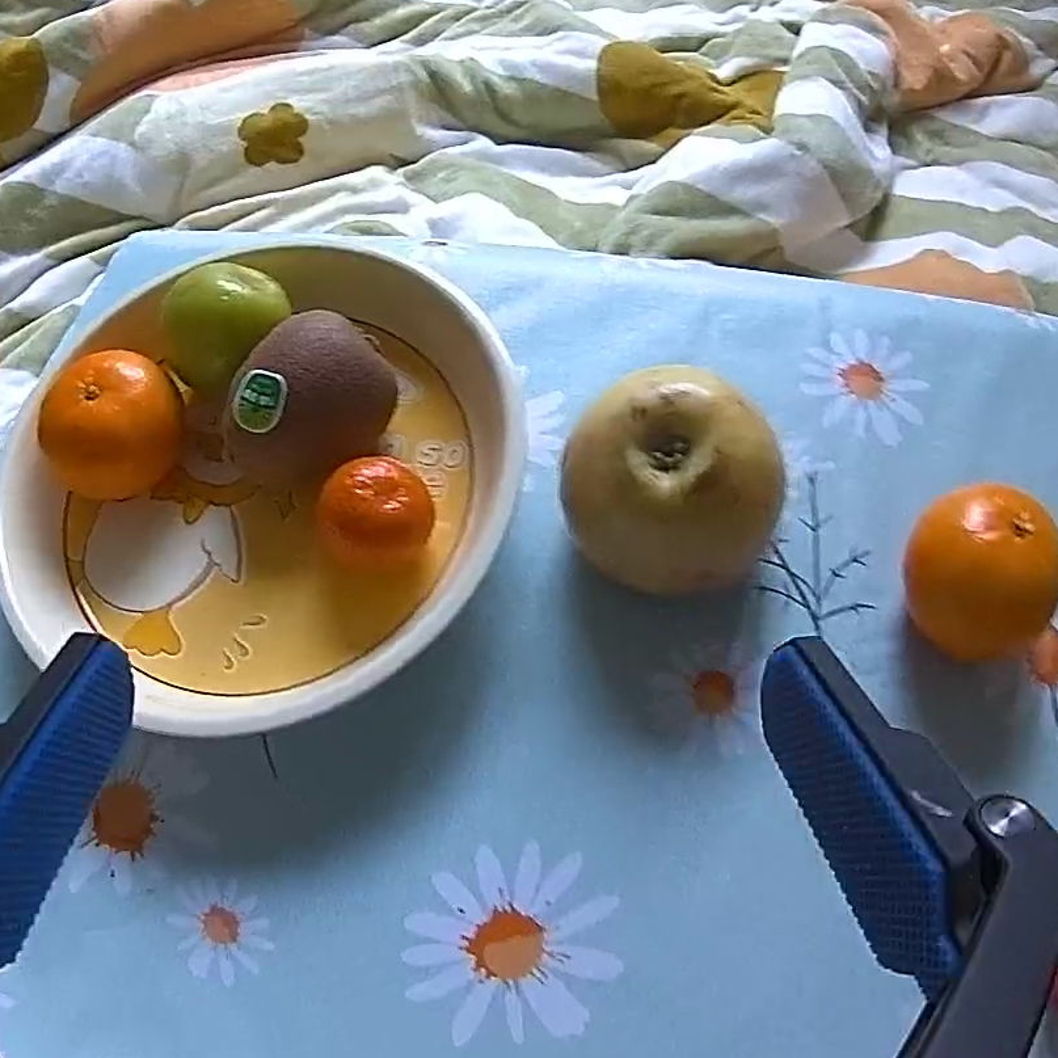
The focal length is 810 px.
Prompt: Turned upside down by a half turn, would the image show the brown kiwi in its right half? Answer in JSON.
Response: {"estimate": "yes"}

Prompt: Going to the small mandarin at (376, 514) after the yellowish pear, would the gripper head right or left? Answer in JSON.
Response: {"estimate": "left"}

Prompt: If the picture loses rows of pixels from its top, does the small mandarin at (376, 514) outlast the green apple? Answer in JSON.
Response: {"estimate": "yes"}

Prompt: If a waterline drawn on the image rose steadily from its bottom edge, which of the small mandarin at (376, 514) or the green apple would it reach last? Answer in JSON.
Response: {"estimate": "the green apple"}

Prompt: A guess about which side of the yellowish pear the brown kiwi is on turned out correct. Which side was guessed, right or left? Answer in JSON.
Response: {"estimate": "left"}

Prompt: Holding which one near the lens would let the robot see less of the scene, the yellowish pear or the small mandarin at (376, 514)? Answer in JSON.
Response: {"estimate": "the yellowish pear"}

